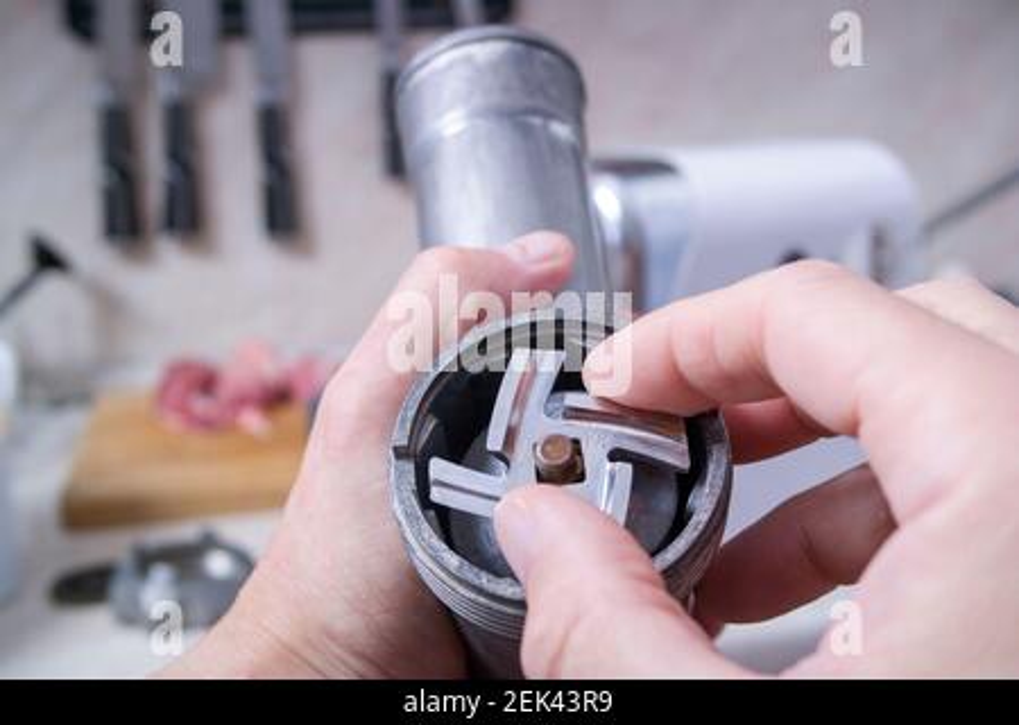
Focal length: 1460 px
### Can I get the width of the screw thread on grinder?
Approximately 67 millimeters

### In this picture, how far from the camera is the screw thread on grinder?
Approximately 298 millimeters

